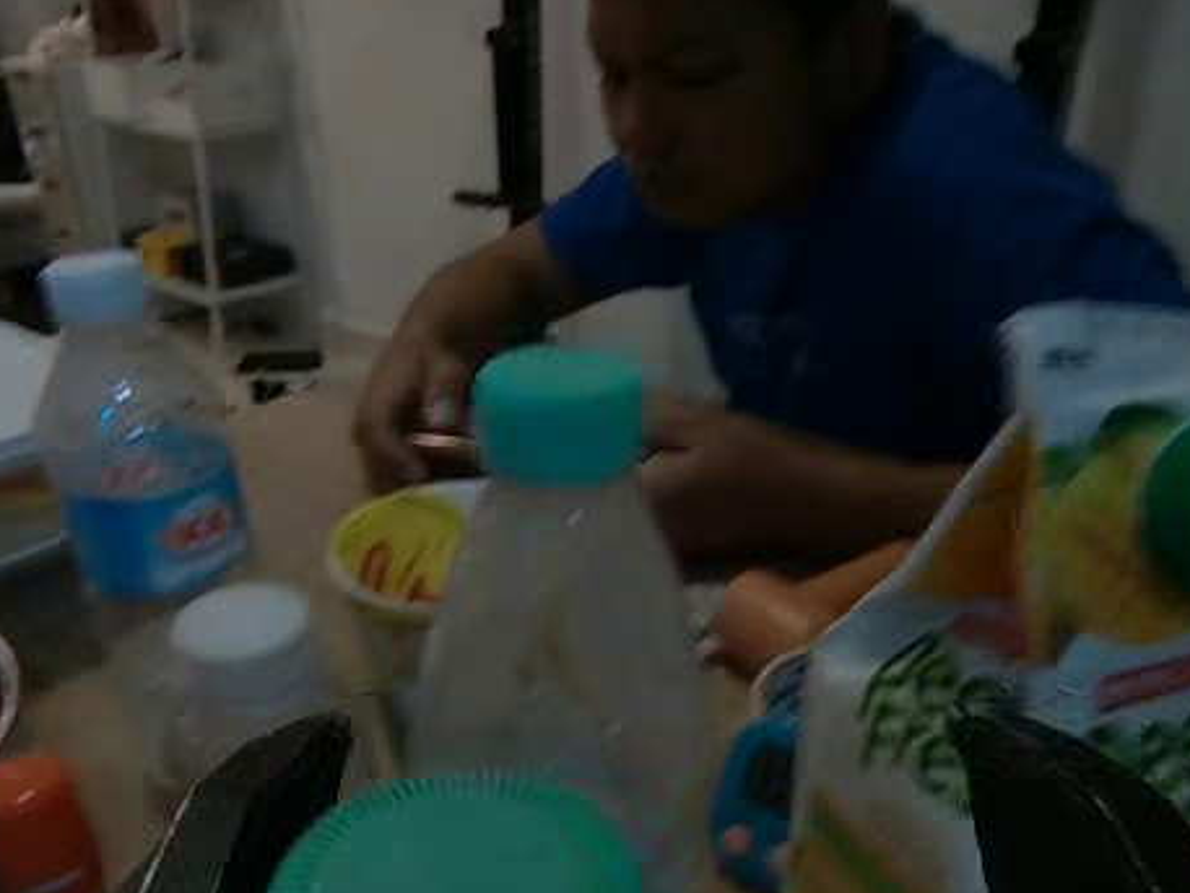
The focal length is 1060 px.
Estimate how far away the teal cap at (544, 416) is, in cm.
18.4
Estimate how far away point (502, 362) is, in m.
0.193
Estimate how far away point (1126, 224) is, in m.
0.517
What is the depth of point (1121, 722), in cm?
16.5
